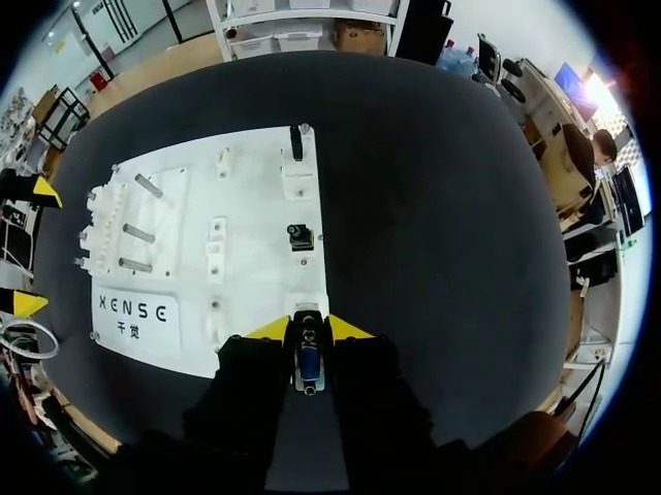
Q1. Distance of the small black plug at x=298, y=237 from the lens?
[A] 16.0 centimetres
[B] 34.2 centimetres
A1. A

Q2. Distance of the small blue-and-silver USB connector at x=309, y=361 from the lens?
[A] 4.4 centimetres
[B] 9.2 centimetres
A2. B

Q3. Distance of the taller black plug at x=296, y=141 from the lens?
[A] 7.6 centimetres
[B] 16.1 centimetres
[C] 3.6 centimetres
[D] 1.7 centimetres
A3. B

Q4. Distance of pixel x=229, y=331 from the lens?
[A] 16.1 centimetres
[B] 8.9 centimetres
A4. A

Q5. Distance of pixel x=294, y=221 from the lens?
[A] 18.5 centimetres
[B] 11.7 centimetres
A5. A

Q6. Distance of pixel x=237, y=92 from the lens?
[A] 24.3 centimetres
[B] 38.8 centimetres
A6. A

